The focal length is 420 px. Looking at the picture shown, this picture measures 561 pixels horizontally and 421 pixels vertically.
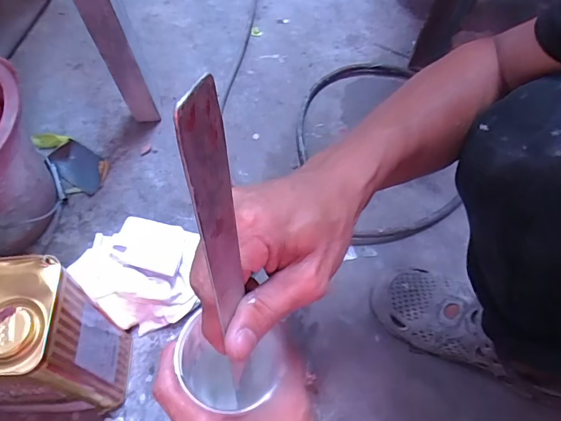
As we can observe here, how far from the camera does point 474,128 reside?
315 mm

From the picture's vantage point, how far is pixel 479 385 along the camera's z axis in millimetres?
581

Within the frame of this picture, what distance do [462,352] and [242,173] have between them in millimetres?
428

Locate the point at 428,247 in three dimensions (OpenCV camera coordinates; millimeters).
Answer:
(229, 58, 681)

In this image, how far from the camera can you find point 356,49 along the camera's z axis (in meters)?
0.948

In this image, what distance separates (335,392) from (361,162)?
39.9 cm

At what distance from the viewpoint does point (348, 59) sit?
0.923m

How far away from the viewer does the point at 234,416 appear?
0.258 metres

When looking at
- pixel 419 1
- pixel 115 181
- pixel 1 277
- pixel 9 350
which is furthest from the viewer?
pixel 419 1

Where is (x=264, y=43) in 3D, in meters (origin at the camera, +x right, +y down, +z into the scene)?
(-0.038, -0.375, 0.946)

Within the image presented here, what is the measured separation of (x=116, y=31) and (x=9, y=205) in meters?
0.307

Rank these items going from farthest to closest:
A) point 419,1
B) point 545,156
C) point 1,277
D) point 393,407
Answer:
1. point 419,1
2. point 393,407
3. point 1,277
4. point 545,156

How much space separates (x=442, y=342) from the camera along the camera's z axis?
57.1 cm

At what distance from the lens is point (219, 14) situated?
1006mm

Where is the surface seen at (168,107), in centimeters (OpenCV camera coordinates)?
(-23.1, -21.2, 84.9)

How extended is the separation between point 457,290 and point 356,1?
75.9cm

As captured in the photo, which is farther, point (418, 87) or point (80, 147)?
point (80, 147)

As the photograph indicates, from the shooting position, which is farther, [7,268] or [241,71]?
[241,71]

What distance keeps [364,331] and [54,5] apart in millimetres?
1028

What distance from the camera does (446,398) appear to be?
57.1 centimetres

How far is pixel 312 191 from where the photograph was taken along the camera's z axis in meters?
0.246

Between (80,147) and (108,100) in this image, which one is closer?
(80,147)

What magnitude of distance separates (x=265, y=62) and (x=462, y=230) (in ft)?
1.717
